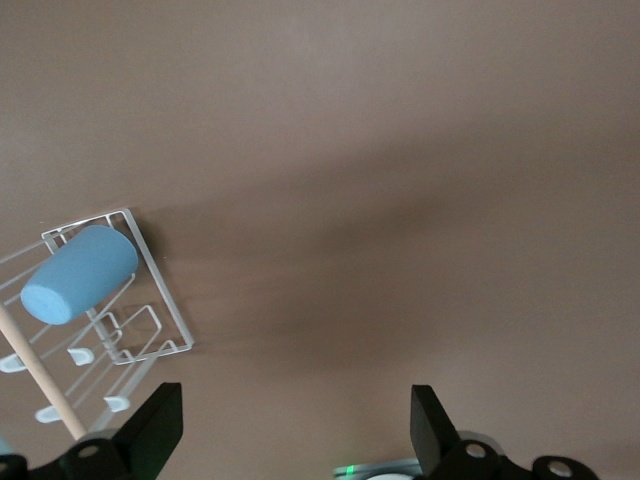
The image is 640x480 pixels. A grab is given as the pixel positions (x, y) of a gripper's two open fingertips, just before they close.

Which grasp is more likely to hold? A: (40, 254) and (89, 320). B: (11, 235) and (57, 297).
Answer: A

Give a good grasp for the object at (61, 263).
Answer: [[31, 259], [101, 313]]

